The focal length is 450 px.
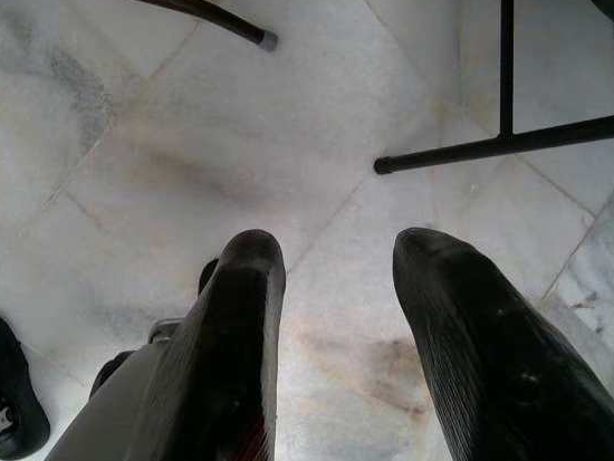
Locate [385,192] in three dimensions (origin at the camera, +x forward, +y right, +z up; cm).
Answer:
(65.3, 11.3, 5.6)

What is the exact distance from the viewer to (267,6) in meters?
0.64

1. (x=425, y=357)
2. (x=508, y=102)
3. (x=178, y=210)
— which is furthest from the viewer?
(x=178, y=210)

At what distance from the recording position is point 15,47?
603mm

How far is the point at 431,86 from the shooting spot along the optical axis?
664 millimetres

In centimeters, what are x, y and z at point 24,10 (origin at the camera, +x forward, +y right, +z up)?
(60.4, -40.0, 31.1)

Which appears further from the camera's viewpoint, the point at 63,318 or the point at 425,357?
the point at 63,318

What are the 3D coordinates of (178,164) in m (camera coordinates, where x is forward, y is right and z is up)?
(0.622, -0.182, 0.093)

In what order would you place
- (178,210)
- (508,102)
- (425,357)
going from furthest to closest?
(178,210) → (508,102) → (425,357)

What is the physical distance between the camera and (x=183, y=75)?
0.62 metres

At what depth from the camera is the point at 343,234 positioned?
64.5cm

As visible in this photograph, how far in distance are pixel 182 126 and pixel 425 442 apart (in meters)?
0.57

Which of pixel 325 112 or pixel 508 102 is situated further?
pixel 325 112

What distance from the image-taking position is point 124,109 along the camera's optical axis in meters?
0.62

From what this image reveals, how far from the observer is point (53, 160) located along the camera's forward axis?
60.6 centimetres

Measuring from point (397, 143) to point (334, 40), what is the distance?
0.18 meters

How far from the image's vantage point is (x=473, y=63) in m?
0.67

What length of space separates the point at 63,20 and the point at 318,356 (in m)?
0.60

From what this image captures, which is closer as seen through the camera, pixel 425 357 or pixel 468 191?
pixel 425 357

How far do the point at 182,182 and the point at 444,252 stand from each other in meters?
0.58

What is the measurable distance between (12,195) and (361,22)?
0.55 meters

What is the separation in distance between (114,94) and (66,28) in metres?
0.12

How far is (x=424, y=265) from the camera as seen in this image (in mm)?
81
